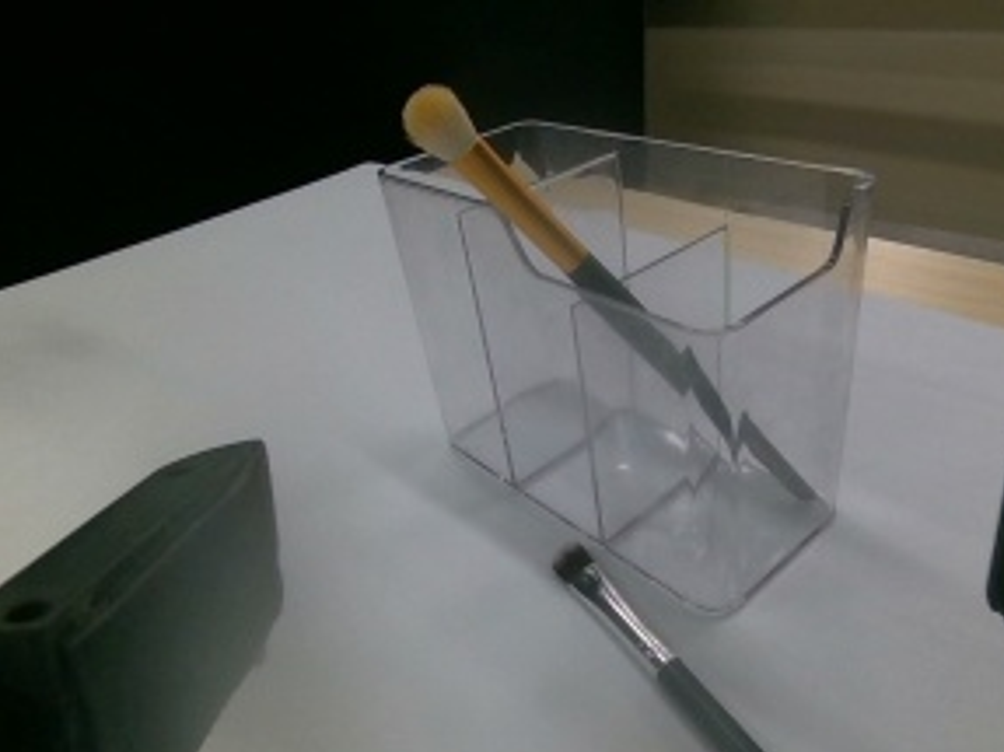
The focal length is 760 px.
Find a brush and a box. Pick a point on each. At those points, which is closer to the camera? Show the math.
Brush: pixel (435, 117), depth ≈ 14.7 cm
Box: pixel (645, 400), depth ≈ 17.2 cm
Depths: 14.7 < 17.2
Closer: brush
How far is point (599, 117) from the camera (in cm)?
127.2
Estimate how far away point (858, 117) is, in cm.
139.0
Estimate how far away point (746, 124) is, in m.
1.555
